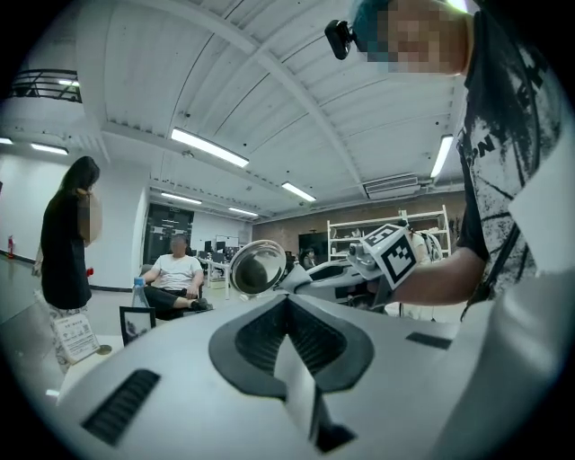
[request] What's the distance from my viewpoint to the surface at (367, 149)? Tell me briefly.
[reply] That's 2.06 m.
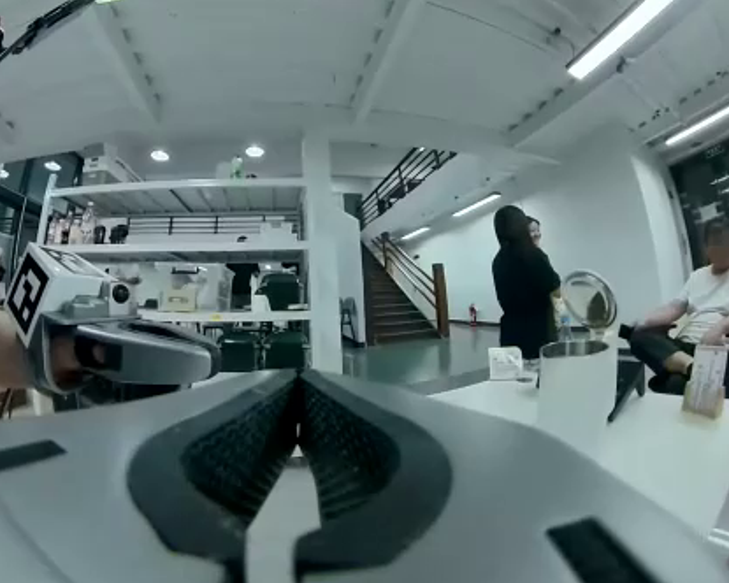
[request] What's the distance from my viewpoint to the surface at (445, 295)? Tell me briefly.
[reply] That's 4.68 m.
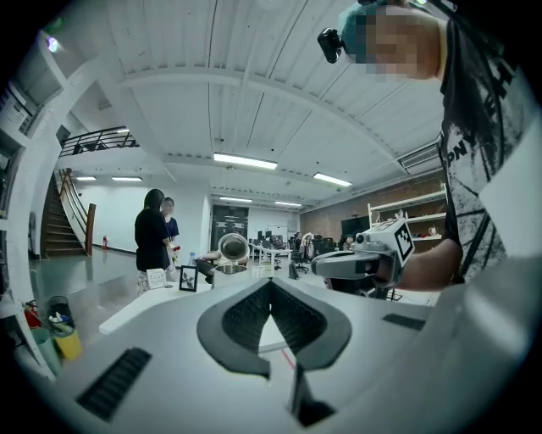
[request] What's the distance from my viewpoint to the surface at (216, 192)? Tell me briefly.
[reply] That's 4.56 m.
